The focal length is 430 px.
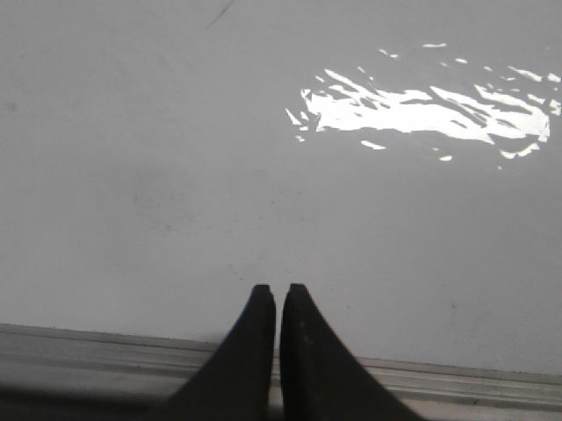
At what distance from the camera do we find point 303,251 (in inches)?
6.37

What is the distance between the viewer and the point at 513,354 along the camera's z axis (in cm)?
15.5

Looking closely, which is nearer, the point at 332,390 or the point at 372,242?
the point at 332,390

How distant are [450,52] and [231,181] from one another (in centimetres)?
10.4

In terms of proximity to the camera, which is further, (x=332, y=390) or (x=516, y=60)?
(x=516, y=60)

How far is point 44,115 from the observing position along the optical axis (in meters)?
0.171

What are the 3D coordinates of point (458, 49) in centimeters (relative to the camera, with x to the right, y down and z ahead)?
(7.3, -5.9, 18.0)

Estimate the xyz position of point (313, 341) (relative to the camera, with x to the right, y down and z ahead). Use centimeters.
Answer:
(0.6, 2.9, 8.4)

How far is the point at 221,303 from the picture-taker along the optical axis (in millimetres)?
157

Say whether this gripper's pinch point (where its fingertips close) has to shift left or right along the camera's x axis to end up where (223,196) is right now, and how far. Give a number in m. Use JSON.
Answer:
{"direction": "left", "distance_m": 0.022}

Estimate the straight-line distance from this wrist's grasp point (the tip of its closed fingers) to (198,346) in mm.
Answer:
51

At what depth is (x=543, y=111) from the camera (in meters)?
0.175

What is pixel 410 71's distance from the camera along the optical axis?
0.582ft

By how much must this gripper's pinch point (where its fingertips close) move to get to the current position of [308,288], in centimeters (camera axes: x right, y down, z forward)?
(1.0, 0.2, 4.2)

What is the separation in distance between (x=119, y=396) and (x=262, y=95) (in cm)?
11.9

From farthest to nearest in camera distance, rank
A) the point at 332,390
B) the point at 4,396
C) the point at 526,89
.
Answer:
the point at 526,89, the point at 4,396, the point at 332,390

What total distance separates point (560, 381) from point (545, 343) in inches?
0.52

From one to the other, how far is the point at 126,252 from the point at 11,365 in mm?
52

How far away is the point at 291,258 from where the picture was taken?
16.1 cm

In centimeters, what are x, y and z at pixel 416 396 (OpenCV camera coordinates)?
(4.7, 7.0, 15.1)

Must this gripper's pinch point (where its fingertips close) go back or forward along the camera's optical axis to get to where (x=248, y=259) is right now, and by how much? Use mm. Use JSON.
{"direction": "forward", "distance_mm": 45}

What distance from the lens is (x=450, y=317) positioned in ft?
0.516

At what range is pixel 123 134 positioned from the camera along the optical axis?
17.0 centimetres

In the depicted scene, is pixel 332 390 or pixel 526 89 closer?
pixel 332 390

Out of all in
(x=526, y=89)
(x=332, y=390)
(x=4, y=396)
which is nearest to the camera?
(x=332, y=390)
